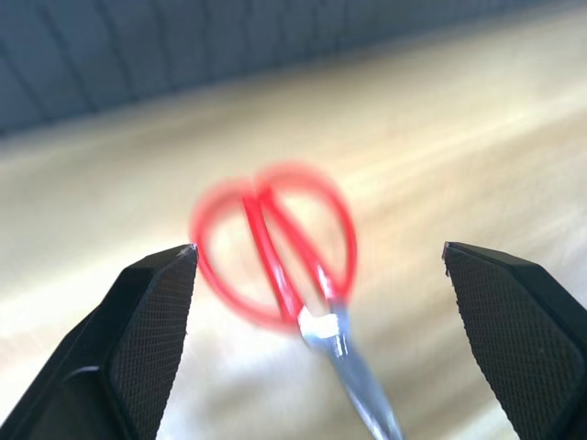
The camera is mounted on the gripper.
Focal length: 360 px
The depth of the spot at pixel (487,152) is 264 mm.
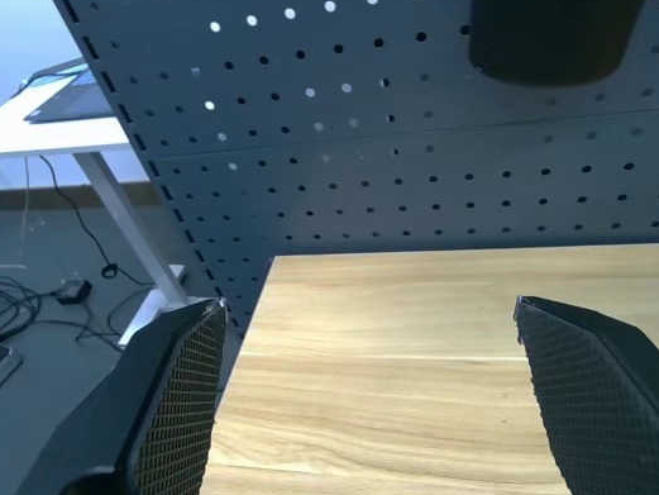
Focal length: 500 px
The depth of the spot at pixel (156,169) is 412 mm.
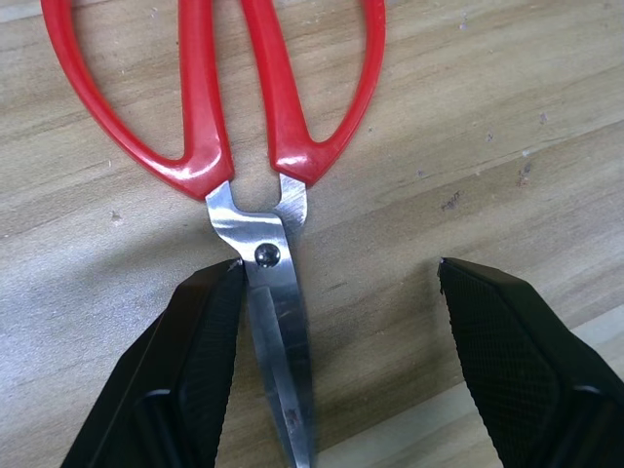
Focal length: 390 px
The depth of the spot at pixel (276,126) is 102 mm.
